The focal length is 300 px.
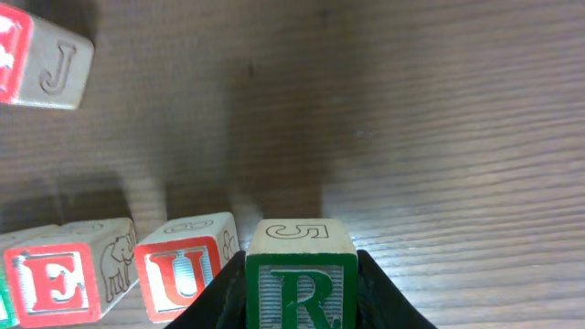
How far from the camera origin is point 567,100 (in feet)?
0.421

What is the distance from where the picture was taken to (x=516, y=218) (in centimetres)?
13.4

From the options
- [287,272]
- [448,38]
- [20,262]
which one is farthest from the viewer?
[448,38]

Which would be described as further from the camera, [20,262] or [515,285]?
[515,285]

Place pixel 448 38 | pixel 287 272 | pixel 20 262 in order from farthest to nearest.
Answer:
pixel 448 38
pixel 20 262
pixel 287 272

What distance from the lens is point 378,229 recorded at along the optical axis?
0.134 m

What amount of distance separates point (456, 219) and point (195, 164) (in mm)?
120

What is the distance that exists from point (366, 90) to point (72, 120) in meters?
0.127

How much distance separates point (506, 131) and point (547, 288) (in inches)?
3.07

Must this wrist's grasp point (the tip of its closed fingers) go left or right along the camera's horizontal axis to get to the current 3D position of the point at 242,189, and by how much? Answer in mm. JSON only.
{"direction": "left", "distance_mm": 22}

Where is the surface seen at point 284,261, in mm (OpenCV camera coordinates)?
(-2, 24, 74)

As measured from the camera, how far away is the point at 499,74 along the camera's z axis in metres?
0.126

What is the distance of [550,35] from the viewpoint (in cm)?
12.5

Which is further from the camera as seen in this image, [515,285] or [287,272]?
[515,285]

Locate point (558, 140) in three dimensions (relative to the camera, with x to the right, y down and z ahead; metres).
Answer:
(0.117, -0.011, 0.130)

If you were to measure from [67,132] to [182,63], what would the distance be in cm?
5.9

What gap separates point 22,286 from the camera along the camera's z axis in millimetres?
105

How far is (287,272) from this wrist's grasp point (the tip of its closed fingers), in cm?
2.2

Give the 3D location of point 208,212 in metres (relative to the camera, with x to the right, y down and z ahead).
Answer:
(-0.038, 0.021, 0.132)

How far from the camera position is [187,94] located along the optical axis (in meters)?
0.126

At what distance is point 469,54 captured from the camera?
12.5 centimetres

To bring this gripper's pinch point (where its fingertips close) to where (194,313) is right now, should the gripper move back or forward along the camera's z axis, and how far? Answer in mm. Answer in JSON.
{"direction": "back", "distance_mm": 33}

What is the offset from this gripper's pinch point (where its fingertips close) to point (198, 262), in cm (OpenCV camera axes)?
(-3.3, 0.1, 0.9)

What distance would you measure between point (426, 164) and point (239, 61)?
9.2 centimetres

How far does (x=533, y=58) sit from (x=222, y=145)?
139 mm

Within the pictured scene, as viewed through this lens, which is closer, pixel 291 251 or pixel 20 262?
pixel 291 251

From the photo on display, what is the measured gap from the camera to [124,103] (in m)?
0.126
